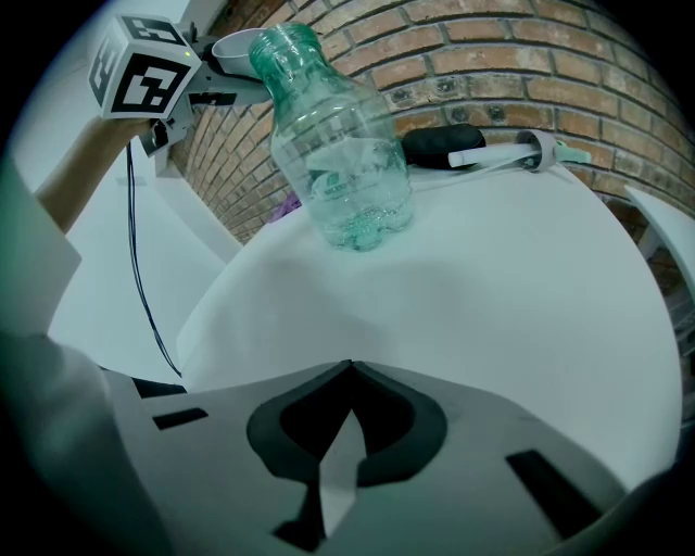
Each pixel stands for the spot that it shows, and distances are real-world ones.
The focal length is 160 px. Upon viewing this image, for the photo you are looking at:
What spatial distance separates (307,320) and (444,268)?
0.443ft

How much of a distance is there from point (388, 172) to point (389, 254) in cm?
8.0

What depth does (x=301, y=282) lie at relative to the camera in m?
0.200

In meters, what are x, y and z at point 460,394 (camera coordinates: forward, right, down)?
(0.087, 0.074, 0.076)

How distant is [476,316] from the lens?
0.312 feet

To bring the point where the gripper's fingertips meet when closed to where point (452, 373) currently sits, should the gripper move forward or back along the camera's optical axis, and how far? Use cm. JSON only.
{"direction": "back", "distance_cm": 2.3}

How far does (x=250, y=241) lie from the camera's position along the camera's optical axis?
46.7 cm

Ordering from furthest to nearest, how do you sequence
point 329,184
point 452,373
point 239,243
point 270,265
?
point 239,243 → point 270,265 → point 329,184 → point 452,373

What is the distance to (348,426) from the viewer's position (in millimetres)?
98

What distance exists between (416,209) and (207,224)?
136.6 cm

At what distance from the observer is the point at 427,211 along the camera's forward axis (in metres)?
0.184

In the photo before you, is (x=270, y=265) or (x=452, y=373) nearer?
(x=452, y=373)

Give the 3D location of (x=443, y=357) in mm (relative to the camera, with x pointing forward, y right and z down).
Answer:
(91, 57, 48)

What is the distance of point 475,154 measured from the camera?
0.167 meters

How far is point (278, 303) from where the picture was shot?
0.643 ft

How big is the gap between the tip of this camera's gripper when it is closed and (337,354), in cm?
1.8

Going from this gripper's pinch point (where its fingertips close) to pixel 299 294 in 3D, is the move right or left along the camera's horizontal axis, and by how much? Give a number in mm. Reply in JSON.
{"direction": "left", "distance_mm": 56}

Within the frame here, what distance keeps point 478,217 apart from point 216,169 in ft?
3.301

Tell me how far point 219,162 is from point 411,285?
0.922 m

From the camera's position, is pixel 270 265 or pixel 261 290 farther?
pixel 270 265

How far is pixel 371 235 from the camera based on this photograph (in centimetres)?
17.2

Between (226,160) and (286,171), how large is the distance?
2.390ft

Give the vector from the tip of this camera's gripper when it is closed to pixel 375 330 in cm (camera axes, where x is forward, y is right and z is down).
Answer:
(1.6, 2.4, -1.6)

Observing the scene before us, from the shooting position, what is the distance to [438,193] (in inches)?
7.84

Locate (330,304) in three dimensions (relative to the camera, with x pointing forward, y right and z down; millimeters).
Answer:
(157, -21, 21)

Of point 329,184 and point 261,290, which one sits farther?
point 261,290

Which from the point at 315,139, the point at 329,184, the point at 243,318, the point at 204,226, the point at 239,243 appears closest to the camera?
the point at 315,139
